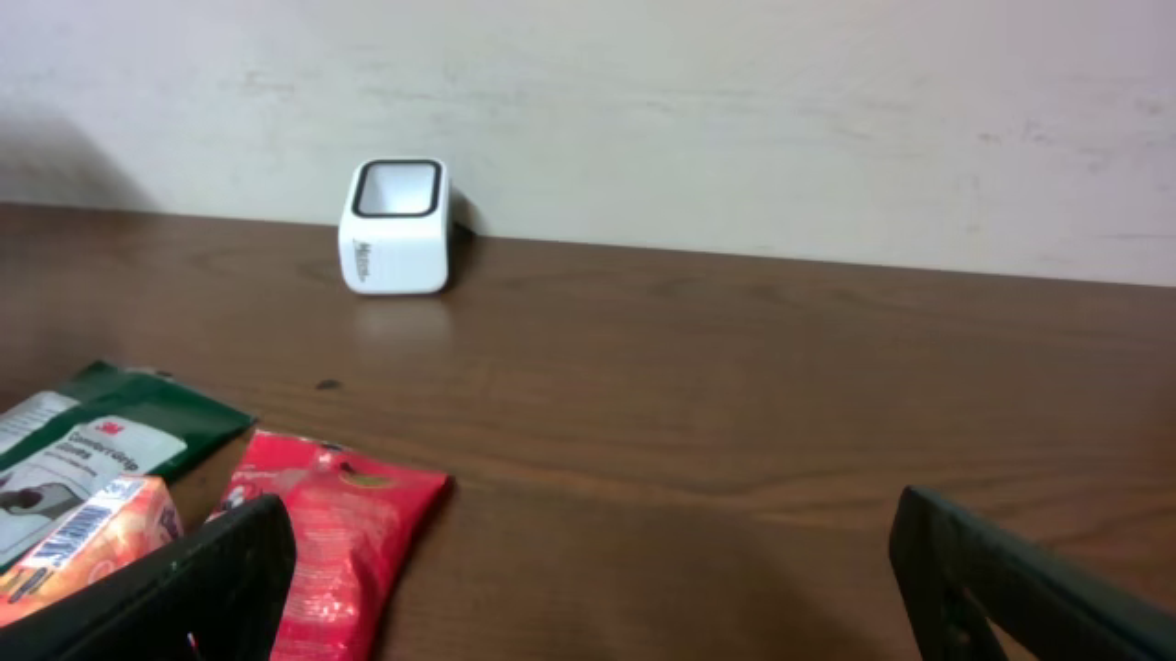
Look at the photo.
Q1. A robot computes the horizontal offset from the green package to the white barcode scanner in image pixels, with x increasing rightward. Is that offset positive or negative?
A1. positive

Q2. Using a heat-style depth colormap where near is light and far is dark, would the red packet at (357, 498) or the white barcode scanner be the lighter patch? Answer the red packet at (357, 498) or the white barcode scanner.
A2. the red packet

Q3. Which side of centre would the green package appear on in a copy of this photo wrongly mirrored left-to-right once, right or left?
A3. right

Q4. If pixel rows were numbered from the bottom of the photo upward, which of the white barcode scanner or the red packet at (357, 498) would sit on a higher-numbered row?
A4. the white barcode scanner

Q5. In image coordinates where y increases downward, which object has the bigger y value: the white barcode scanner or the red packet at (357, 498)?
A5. the red packet

